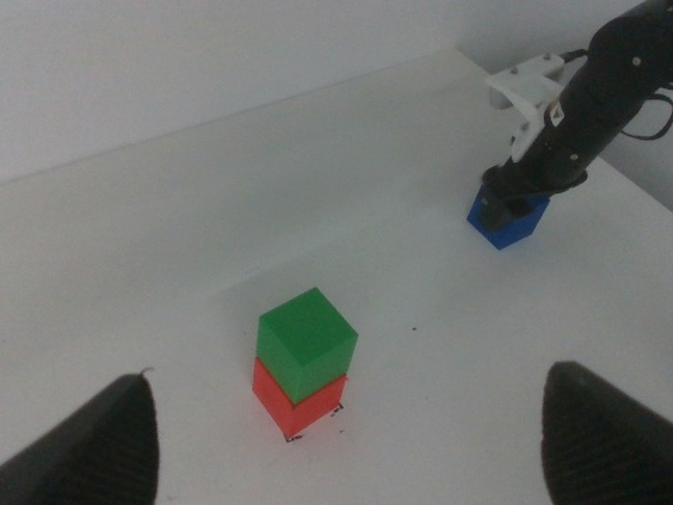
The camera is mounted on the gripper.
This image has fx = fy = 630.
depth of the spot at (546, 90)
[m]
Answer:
Its depth is about 0.554 m.
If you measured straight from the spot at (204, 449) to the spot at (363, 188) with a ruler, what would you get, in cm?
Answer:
The distance is about 34.2 cm.
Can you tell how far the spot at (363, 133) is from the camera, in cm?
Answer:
The depth is 77.2 cm.
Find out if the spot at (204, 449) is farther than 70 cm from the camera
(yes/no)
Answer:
No
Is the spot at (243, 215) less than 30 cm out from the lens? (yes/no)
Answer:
No
